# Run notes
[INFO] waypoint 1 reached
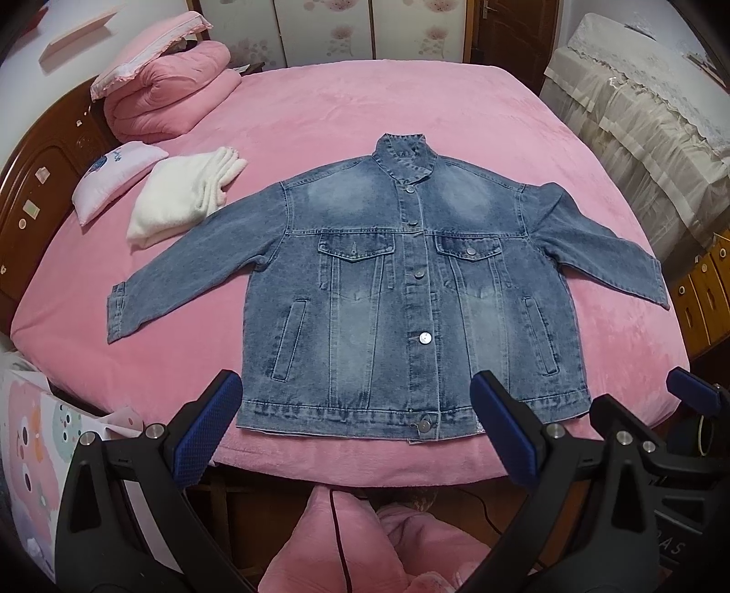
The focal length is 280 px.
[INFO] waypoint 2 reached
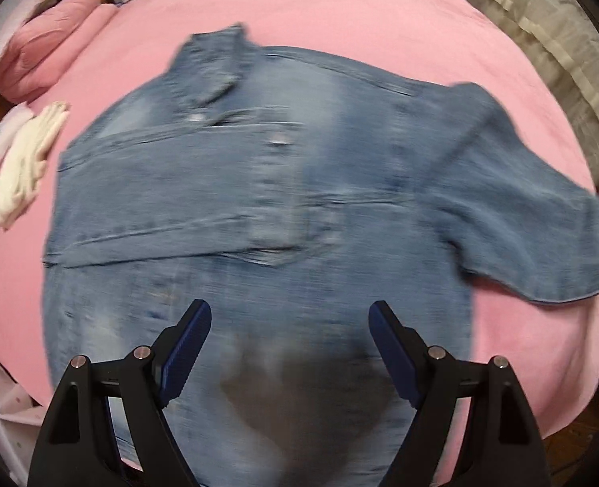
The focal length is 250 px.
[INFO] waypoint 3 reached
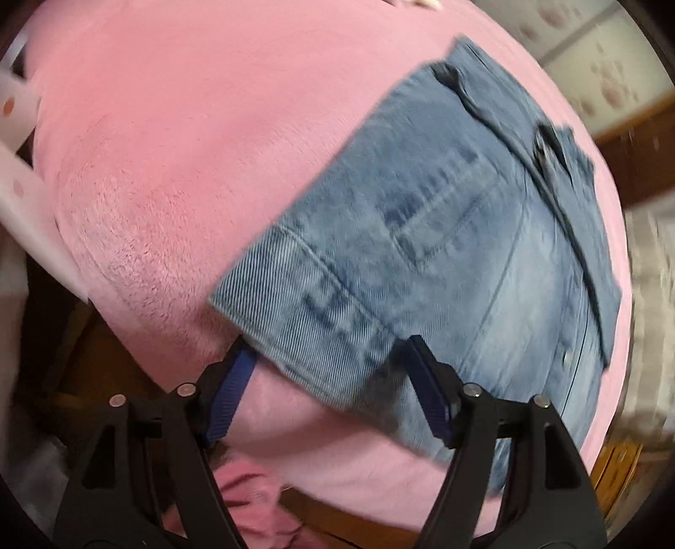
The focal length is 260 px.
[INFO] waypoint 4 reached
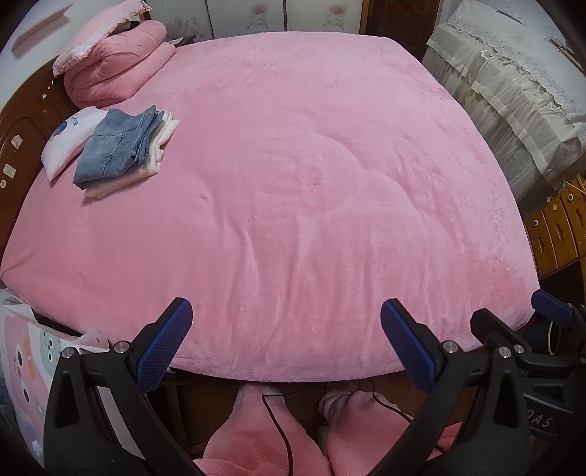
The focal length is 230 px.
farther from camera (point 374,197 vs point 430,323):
Point 374,197.
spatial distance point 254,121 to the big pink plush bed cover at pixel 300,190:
29 centimetres.
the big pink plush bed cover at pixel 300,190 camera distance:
47 centimetres.
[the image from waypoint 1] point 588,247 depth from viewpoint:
49 centimetres.
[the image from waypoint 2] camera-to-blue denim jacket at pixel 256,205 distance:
23 centimetres.
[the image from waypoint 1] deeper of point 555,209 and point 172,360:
Point 555,209.
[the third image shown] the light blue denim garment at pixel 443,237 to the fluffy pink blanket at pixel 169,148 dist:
17 centimetres.
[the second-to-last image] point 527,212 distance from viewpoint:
19 centimetres.
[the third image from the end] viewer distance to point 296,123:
25 centimetres.
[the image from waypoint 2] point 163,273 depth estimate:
22 centimetres.
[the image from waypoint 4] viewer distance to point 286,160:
51 centimetres.
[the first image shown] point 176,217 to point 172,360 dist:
37 centimetres.
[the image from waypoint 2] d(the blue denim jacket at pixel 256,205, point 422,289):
17 centimetres.
